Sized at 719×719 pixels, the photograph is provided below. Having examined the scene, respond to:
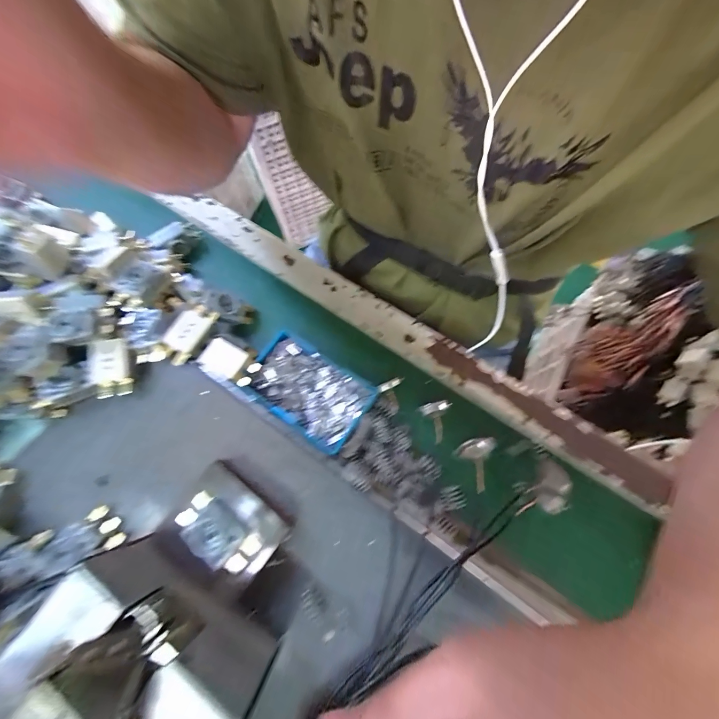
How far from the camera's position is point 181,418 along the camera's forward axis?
0.922 feet

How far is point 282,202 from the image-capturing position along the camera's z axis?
100.4 centimetres

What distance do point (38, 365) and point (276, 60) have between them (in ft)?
1.002

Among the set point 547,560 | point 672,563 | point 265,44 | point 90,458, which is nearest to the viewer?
point 672,563

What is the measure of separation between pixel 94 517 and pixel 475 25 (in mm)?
410

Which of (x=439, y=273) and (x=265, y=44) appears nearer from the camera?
(x=265, y=44)

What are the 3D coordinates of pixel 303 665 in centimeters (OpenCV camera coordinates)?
(-4.0, 22.0, 22.5)

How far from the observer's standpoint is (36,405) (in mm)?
268

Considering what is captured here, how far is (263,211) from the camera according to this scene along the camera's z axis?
4.023ft

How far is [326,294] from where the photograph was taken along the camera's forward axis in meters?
0.351

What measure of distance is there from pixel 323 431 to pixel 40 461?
246mm

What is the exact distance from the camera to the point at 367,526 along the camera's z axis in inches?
10.02

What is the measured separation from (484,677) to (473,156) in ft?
0.849

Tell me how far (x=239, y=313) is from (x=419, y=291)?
19.5 centimetres

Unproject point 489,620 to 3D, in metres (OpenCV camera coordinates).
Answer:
(0.097, 0.194, 0.233)

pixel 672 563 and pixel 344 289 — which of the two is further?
pixel 344 289

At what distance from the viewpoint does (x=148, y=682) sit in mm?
160

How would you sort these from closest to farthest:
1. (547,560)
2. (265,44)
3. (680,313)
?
(265,44), (547,560), (680,313)

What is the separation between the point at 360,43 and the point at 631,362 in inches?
27.03

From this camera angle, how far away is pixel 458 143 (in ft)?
0.654

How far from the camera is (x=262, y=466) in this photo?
0.898 feet

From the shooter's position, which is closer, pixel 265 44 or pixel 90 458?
pixel 265 44

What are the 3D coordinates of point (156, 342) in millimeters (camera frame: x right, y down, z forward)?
(-186, -16, 286)
